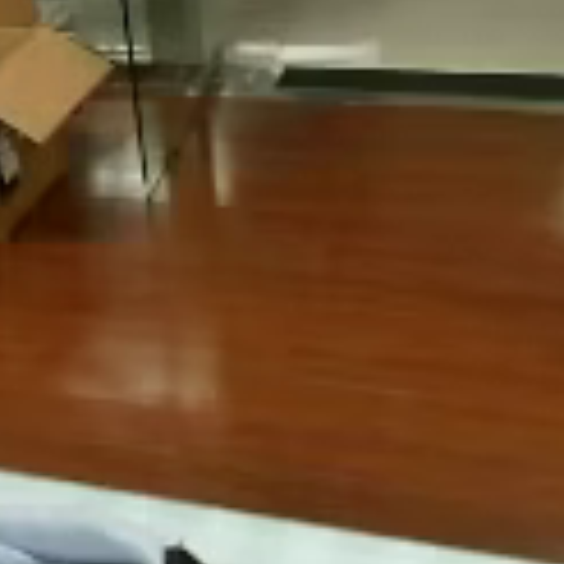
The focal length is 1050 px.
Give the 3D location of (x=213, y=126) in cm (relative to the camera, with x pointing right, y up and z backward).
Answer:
(-9.5, 21.2, -146.0)

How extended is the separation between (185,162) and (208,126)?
0.314 ft

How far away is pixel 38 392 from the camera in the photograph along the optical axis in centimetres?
102.8

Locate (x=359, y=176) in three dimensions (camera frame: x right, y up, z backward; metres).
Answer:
(0.095, 0.130, -1.343)

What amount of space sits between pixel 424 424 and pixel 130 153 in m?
0.613

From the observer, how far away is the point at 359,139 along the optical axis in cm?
141.8

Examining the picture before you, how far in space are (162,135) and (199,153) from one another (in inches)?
2.99

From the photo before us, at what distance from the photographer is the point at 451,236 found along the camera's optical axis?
1.234m

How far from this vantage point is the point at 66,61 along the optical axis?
1353mm

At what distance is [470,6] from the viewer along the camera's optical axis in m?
1.508

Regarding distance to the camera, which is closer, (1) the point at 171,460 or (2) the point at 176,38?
(1) the point at 171,460

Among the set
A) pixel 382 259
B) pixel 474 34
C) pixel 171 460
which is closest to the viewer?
pixel 171 460

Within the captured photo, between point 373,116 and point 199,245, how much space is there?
36.7 centimetres

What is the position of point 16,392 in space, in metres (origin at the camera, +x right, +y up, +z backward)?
(-0.266, -0.109, -1.029)

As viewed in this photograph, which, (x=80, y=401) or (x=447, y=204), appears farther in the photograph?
(x=447, y=204)

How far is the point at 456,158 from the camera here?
4.503 feet

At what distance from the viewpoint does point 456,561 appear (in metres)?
0.839

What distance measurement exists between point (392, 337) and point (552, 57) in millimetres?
632

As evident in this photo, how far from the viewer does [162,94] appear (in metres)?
1.545

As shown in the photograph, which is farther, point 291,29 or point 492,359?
point 291,29

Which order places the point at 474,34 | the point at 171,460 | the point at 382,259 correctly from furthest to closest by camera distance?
the point at 474,34 → the point at 382,259 → the point at 171,460

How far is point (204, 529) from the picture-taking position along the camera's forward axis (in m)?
0.862

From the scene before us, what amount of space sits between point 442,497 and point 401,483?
37mm
